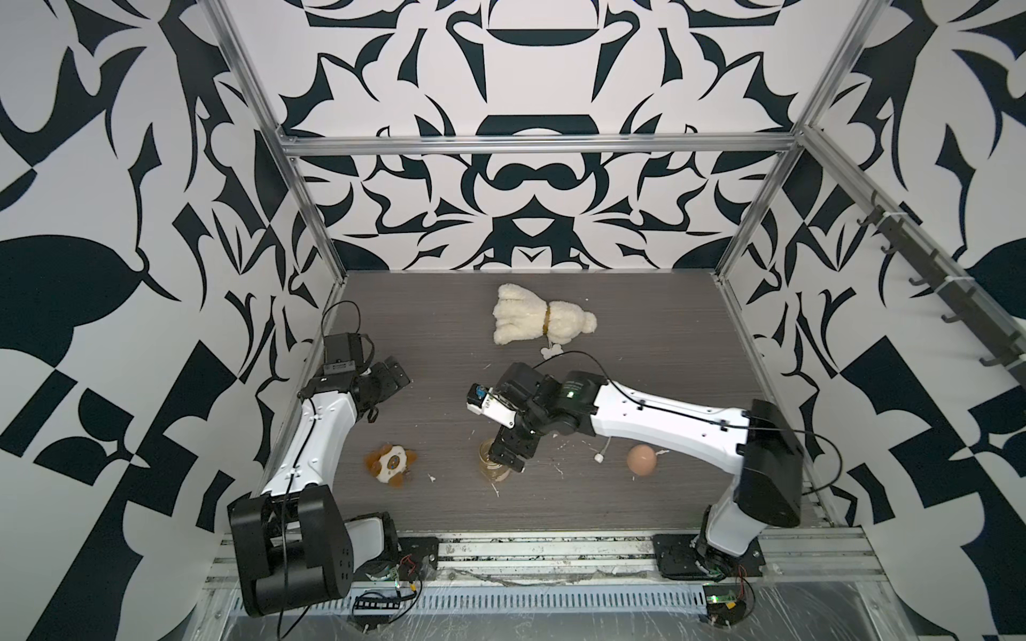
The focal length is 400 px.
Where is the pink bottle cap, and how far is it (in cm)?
(641, 460), 84.1 cm
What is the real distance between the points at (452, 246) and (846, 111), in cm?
96.1
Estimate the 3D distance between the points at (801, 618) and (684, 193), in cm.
92.9
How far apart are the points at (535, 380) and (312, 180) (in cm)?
81.8
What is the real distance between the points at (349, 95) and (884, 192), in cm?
106.6
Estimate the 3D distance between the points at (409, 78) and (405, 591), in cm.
99.2
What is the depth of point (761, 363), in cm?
109.3
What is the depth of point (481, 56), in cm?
81.7
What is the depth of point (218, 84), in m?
0.77
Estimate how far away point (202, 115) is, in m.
0.73
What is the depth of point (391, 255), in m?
1.22
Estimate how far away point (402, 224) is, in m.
1.14
